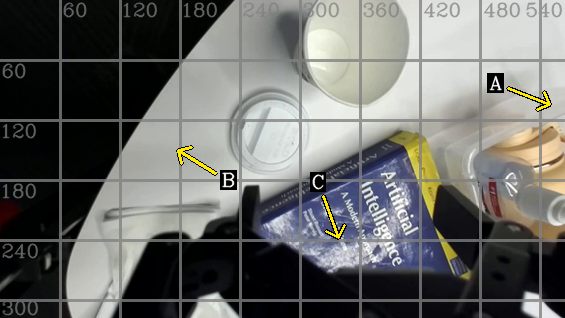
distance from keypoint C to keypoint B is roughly 19.2 cm
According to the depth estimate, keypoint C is 34.6 cm from the camera.
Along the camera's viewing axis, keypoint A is 31.8 cm out.
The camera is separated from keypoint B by 33.8 cm.
